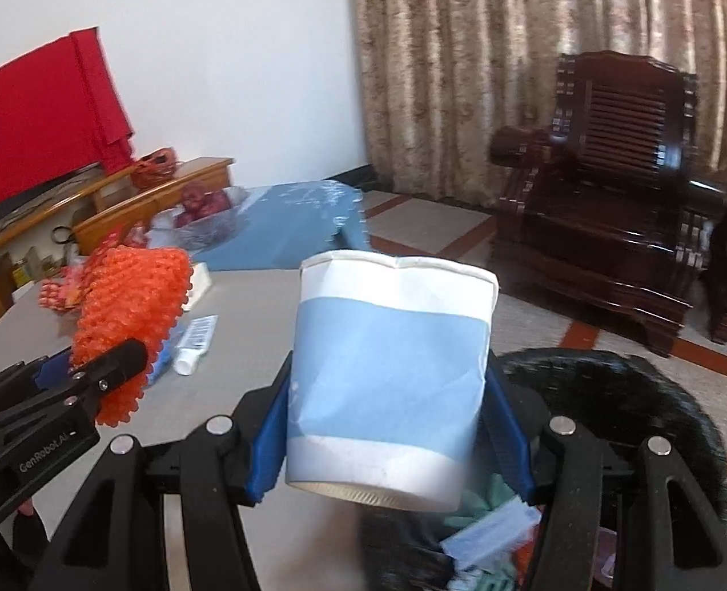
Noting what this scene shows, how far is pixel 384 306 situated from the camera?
0.099m

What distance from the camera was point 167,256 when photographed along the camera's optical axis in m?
0.183

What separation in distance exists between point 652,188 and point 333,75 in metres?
2.150

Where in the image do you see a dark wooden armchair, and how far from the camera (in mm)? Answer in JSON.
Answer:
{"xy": [607, 218], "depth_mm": 971}

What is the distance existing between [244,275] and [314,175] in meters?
1.932

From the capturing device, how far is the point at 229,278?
2.066ft

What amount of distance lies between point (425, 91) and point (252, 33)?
1.167 meters

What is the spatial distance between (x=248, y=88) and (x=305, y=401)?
2.215 m

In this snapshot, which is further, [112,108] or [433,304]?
[112,108]

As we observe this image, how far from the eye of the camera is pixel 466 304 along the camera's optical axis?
99mm

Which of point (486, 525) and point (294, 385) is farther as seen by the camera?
point (486, 525)

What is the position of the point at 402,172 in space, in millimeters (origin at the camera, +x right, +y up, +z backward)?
(265, 854, -2338)

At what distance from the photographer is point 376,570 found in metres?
0.190

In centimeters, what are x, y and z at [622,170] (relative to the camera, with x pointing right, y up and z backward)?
(112.0, 53.2, -114.4)

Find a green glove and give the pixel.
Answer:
(490, 583)

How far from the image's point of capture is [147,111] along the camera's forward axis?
1.404 meters

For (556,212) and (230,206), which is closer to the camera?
(230,206)

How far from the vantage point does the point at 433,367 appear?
94 millimetres

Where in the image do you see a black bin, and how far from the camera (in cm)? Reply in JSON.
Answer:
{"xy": [618, 400], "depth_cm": 28.8}

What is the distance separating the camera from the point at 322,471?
84 mm
